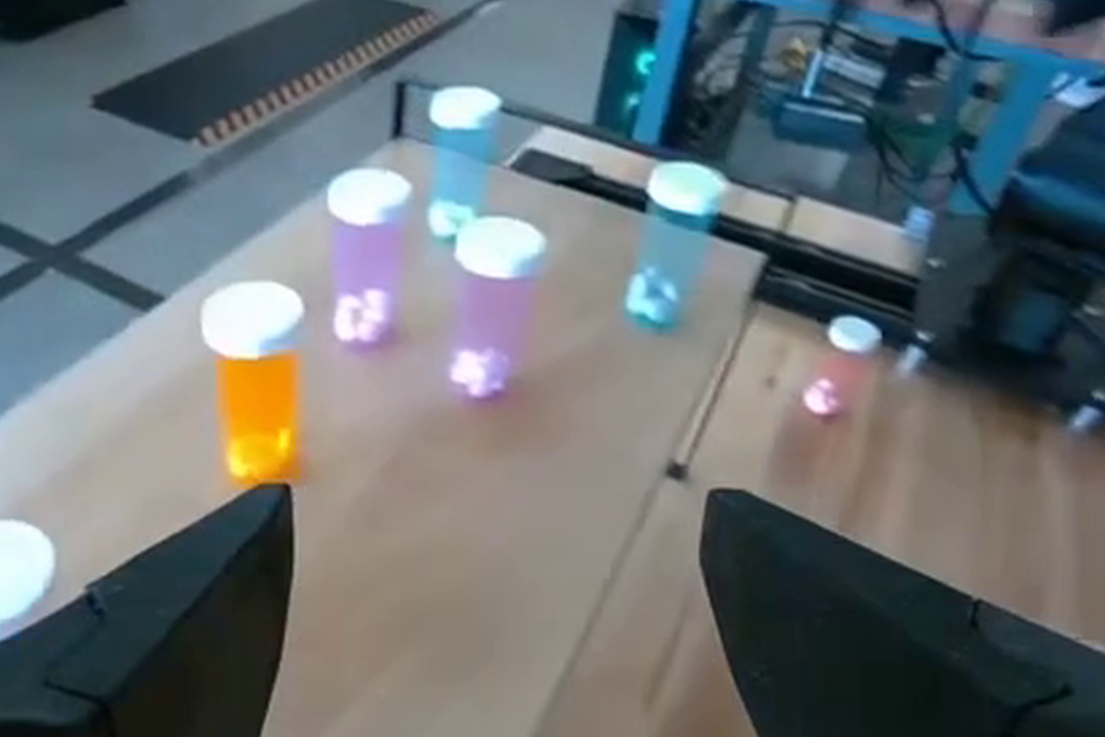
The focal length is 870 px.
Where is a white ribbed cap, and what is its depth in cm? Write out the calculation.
Position in the image: (498, 246)
Opposite edges: (455, 247), (544, 247)
Span in pixels = 544 − 455 = 89 px
Real span ≈ 2.8 cm
Depth = focal length × real span ÷ span in pixels = 870 × 2.8 ÷ 89 = 27.4 cm
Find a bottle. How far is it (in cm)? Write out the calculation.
Position in the image: (254, 313)
Opposite edges: (219, 383), (297, 383)
Span in pixels = 297 − 219 = 78 px
Real span ≈ 2.2 cm
Depth = focal length × real span ÷ span in pixels = 870 × 2.2 ÷ 78 = 24.5 cm
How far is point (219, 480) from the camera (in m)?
0.270
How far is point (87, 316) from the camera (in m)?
1.826
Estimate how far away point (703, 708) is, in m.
0.383
